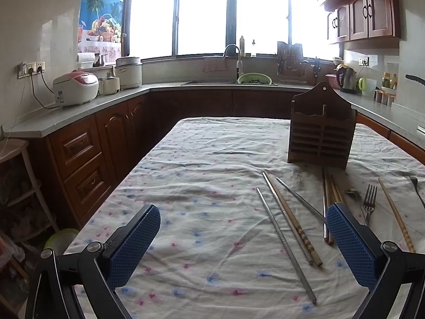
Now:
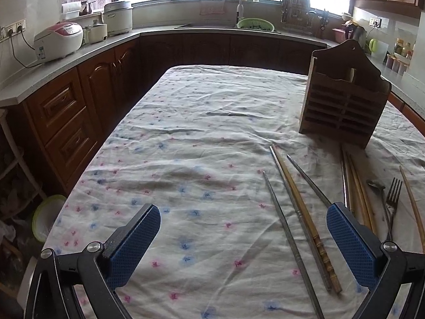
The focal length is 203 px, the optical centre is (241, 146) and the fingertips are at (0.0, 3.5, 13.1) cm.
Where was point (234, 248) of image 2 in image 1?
[234, 234]
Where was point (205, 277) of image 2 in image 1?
[211, 253]
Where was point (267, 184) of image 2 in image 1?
[260, 196]
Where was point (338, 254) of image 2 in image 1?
[319, 240]
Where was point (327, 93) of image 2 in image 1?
[305, 127]
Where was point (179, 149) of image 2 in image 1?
[192, 176]
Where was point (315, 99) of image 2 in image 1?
[297, 133]
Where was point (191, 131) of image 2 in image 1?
[201, 164]
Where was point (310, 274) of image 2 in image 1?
[295, 252]
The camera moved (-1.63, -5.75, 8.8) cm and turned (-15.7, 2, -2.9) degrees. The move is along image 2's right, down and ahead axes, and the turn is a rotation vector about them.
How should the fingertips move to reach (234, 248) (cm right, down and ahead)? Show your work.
In image 1: (234, 234)
Lens distortion: large, but it mostly cancels out here
Corrected for the turn = (234, 234) rotated by (15.7, -2, 2.9) degrees = (225, 173)
Parallax in y = 173 - 248 = -75 px
Pixels from centre = 173 - 146 = 27 px
Depth = (focal length * move down - pixels from centre * move ahead) / parallax = (203 * (-5.75) - 27 * 8.8) / (-75) = (-1167.25 - 237.6) / (-75) = -1404.85 / (-75) = 18.7 cm
Right of the camera: about -0.7 cm
Down from the camera: about 10.3 cm
From the fingertips = (right, down, depth) - fingertips = (-0.7, 10.3, 18.7) - (0.0, 3.5, 13.1) = (-0.7, 6.8, 5.6) cm
Between the fingers? no
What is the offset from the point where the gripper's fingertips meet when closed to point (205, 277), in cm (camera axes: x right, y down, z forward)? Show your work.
In image 1: (211, 253)
Lens distortion: too large to triangulate
Depth by eye: about 15.6 cm
Right of the camera: about -3.3 cm
Down from the camera: about 12.1 cm
From the fingertips = (right, down, depth) - fingertips = (-3.3, 12.1, 15.6) - (0.0, 3.5, 13.1) = (-3.3, 8.6, 2.5) cm
Between the fingers? no
